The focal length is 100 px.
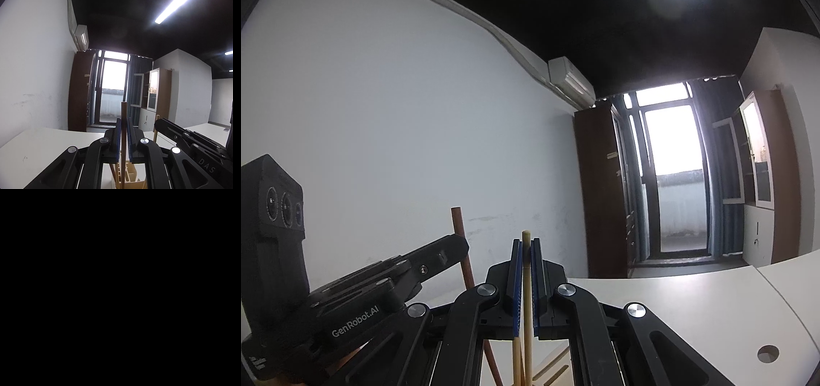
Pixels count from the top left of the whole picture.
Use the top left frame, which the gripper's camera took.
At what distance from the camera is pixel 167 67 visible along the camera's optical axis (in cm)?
229.3

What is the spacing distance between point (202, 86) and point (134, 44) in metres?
2.268

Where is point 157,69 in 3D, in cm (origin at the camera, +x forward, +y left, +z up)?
(215.0, -92.9, 57.4)

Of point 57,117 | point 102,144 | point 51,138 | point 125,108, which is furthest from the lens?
point 57,117

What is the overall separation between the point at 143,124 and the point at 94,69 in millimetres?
2101

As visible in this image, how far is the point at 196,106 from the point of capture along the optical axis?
6.375ft

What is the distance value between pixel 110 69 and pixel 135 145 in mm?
3202

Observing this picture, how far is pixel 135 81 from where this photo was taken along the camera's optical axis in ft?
9.776

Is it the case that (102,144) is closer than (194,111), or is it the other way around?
(102,144)

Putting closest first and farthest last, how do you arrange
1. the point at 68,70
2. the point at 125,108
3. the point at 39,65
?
the point at 125,108 → the point at 39,65 → the point at 68,70

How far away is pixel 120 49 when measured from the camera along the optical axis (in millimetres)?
2896

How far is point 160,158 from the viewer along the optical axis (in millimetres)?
51

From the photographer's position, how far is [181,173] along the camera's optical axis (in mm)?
37

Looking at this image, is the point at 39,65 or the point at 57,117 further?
the point at 57,117

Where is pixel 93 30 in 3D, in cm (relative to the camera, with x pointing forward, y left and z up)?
(221.7, 62.0, 164.3)

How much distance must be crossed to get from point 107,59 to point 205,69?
9.929 ft

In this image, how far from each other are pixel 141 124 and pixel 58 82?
2.250 m

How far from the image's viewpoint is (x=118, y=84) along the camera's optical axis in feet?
10.461

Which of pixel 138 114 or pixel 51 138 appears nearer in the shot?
pixel 51 138

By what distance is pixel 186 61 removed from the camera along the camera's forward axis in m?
1.912

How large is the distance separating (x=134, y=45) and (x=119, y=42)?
460mm

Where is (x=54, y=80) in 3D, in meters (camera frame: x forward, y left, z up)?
(1.199, 0.851, 0.190)

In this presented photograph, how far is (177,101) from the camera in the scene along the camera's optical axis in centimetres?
188.5
